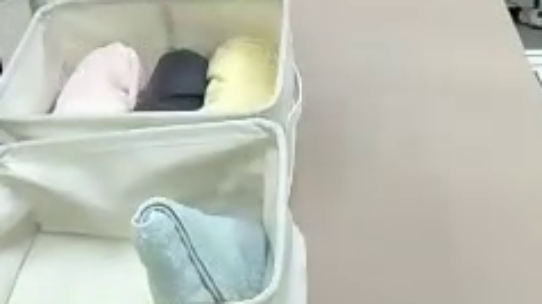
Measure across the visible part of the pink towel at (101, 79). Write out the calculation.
True span ≈ 7.8 cm
Edge pixels: (69, 79), (141, 79)
Apparent span = 141 - 69 = 72 px
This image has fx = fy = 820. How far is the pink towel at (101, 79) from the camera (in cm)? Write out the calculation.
Depth = focal length * true span / apparent span = 820 * 7.8 / 72 = 88.8 cm
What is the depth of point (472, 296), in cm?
69.0
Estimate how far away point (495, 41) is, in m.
0.984
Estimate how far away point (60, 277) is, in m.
0.758
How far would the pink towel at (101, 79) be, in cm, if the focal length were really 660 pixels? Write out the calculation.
Depth = focal length * true span / apparent span = 660 * 7.8 / 72 = 71.5 cm
